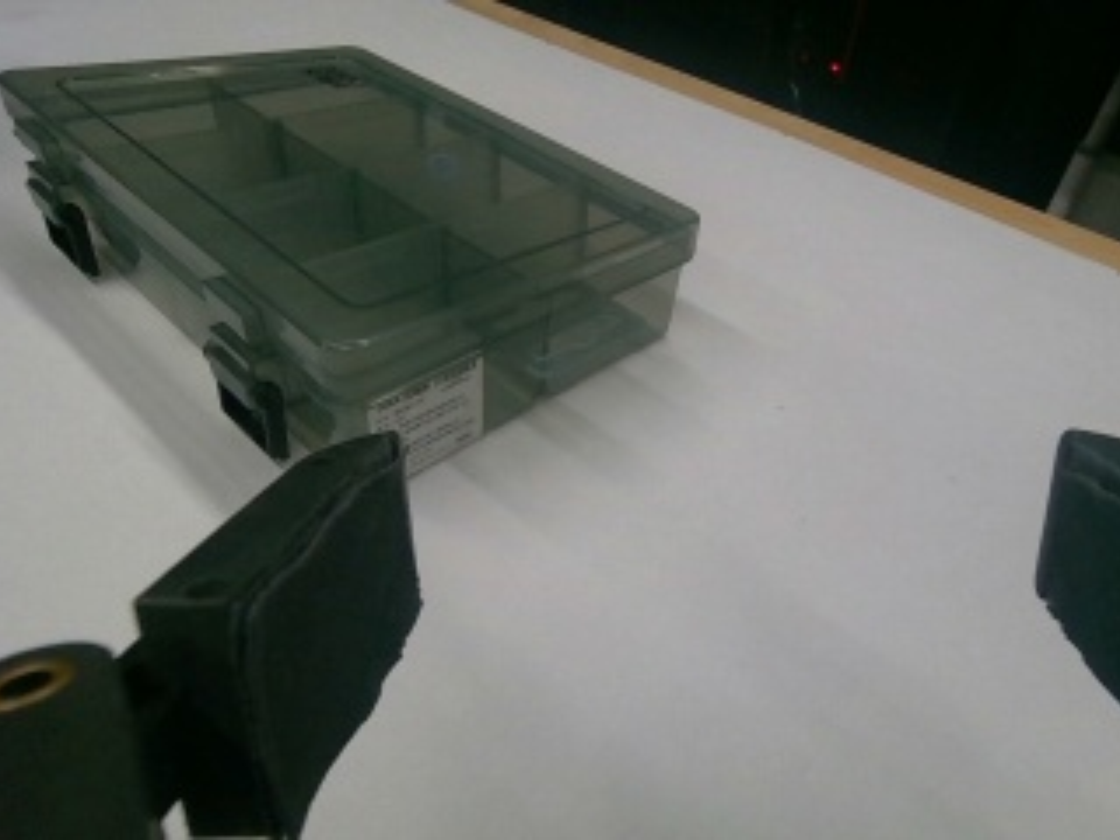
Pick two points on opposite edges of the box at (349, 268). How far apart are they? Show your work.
Physical size: about 20.7 cm
Opposite edges: (4, 101), (577, 379)
Size in pixels = sqrt((577 - 4)^2 + (379 - 101)^2) = 637 px
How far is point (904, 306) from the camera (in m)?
0.318
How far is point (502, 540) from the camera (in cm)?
19.4
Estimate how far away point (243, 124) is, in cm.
28.7
